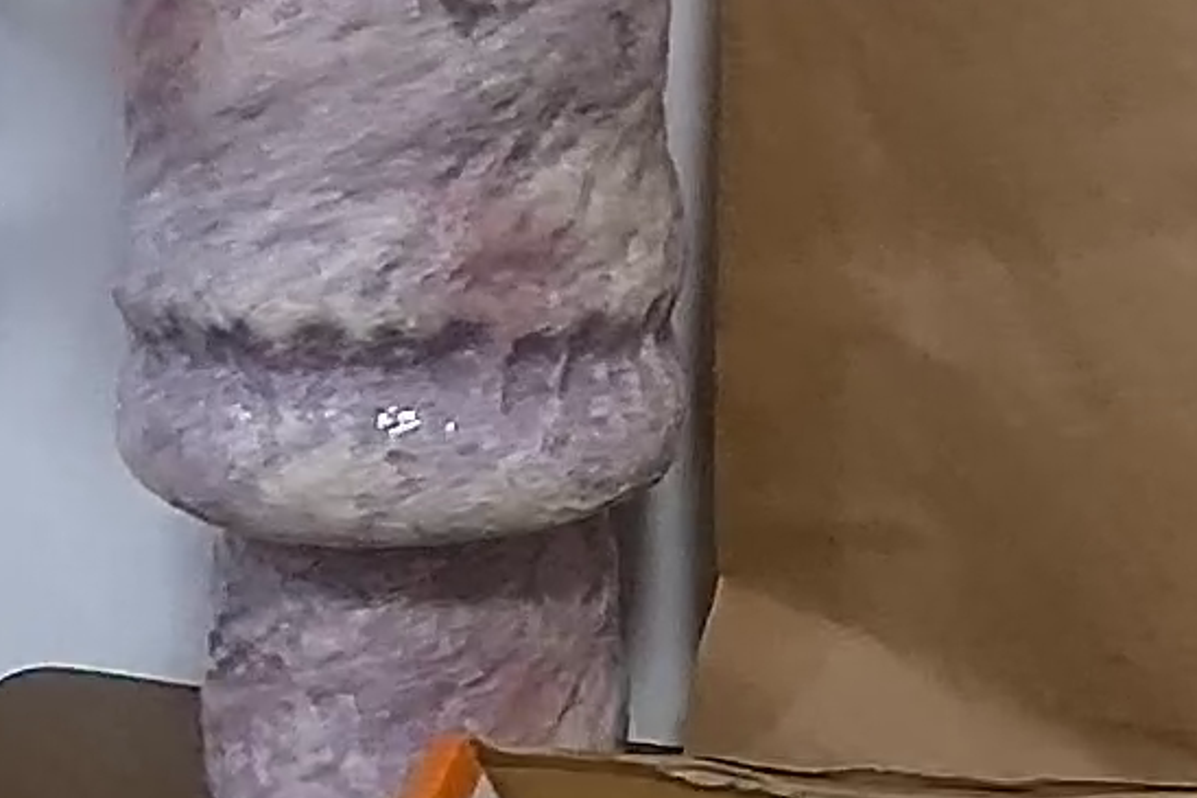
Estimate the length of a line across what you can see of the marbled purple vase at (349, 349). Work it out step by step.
Real size: about 12.4 cm
Opposite edges: (124, 352), (679, 346)
Size in pixels = sqrt((679 - 124)^2 + (352 - 346)^2) = 555 px
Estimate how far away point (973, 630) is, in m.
0.38
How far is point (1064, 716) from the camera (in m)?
0.37
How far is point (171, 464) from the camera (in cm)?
33.7
